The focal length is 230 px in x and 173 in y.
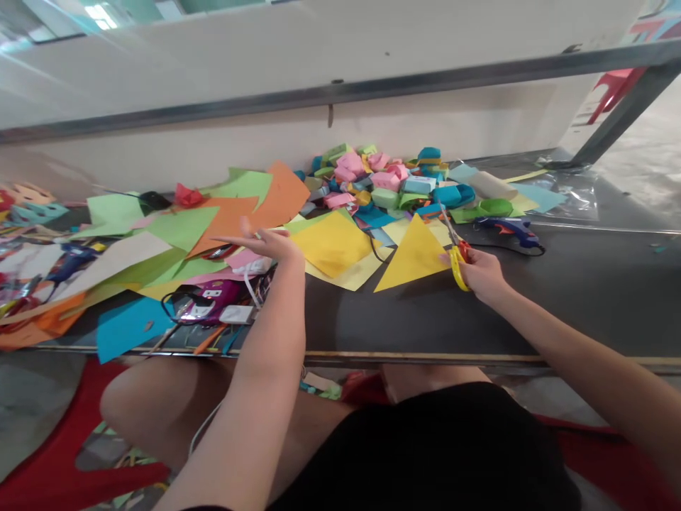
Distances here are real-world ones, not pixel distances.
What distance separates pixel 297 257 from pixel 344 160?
0.344 m

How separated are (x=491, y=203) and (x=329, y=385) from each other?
103.9 cm

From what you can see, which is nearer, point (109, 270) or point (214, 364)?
point (214, 364)

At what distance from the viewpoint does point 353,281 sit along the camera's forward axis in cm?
41.3

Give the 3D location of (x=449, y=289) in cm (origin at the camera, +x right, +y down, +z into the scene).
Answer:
(18.8, 7.7, 37.1)

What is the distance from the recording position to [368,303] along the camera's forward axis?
15.04 inches

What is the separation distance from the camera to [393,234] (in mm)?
488

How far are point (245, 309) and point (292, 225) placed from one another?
239 millimetres

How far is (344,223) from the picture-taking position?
1.653 feet

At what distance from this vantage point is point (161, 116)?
0.510 meters

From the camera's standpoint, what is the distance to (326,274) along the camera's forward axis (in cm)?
44.0

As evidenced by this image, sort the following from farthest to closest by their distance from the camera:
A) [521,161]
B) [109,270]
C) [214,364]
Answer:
[521,161] > [109,270] > [214,364]

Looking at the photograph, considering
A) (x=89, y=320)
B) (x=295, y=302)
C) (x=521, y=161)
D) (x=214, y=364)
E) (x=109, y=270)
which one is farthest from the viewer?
(x=521, y=161)

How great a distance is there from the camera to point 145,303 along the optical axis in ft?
1.614

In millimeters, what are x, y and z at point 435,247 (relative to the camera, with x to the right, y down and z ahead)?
(165, -19, 374)

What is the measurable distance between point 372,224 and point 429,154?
0.925 ft

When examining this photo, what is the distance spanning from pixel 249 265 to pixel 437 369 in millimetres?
433

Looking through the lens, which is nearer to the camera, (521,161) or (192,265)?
(192,265)

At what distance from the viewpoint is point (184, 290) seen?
482 mm

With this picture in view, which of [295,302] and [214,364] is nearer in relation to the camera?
[295,302]

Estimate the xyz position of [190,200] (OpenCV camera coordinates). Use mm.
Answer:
(-428, -209, 690)

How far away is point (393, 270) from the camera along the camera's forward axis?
1.224 ft

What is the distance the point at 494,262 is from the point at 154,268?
2.204ft
